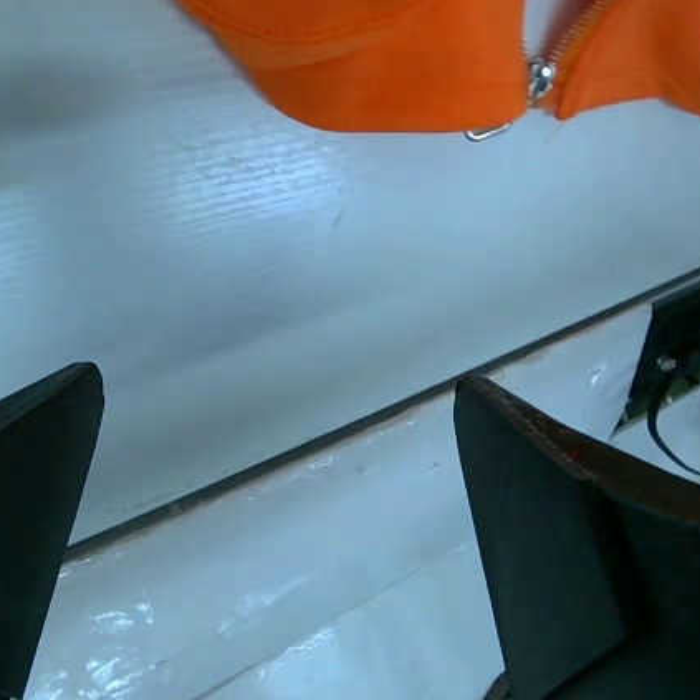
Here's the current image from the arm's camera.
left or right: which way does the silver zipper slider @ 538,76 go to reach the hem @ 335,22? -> Left
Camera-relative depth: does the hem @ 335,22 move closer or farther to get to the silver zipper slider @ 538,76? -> Farther
